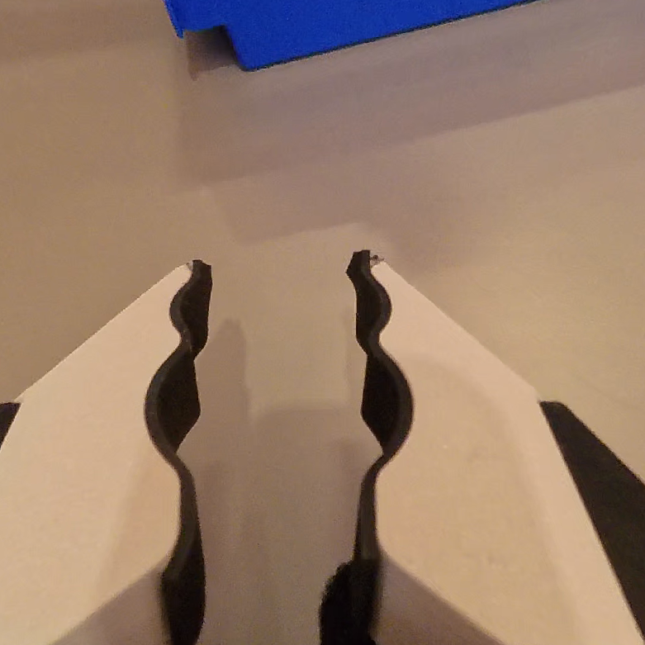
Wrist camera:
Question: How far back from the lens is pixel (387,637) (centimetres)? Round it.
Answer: Approximately 8 cm.

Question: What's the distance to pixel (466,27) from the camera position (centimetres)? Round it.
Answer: Maybe 26 cm.

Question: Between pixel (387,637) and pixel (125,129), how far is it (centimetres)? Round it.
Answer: My estimate is 24 cm.

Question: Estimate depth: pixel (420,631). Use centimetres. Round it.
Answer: About 7 cm.

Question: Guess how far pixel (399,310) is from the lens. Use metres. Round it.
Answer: Estimated at 0.12 m.

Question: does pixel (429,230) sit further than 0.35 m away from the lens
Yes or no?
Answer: No.

